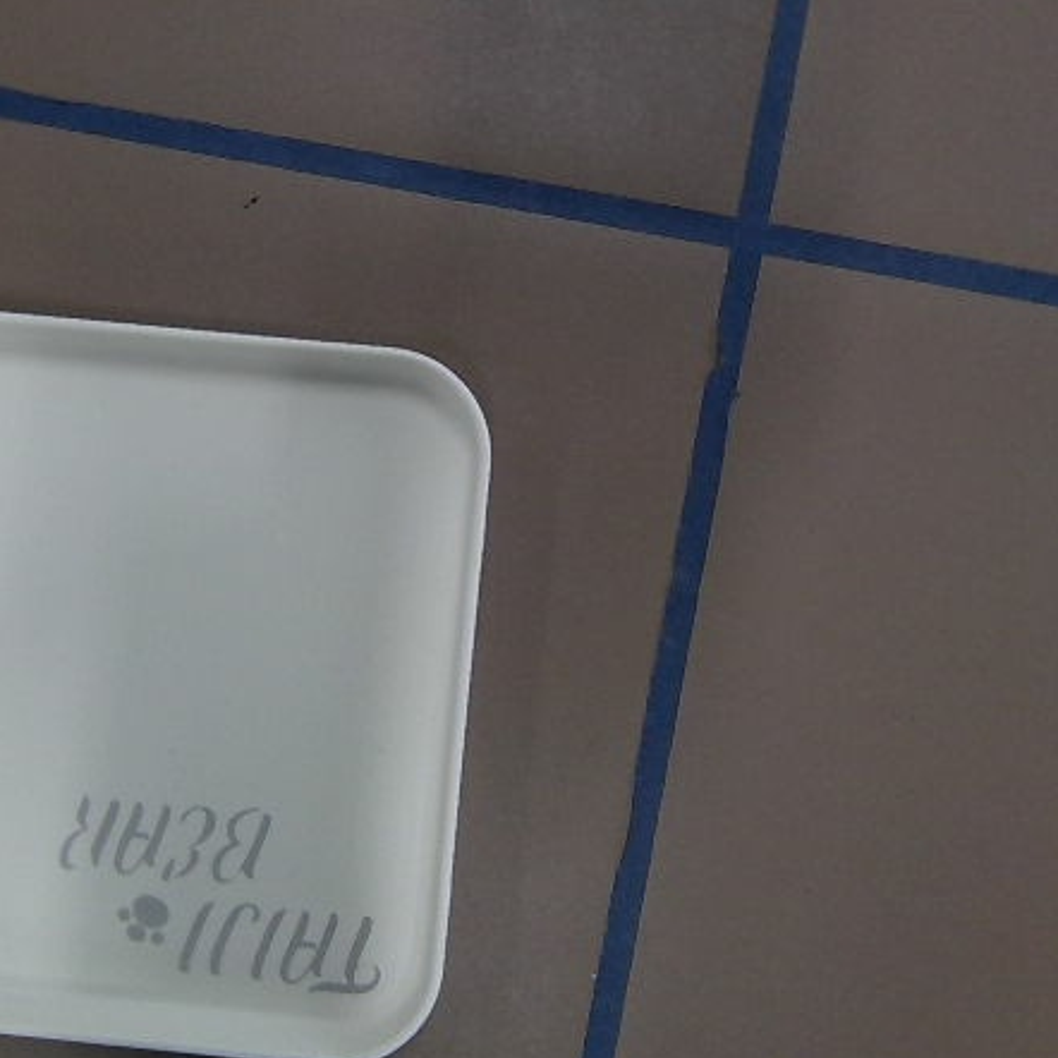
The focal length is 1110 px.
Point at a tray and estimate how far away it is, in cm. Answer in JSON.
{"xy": [84, 616], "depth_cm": 35.4}
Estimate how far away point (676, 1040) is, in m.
0.352
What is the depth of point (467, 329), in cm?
35.5
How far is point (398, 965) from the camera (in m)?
0.352
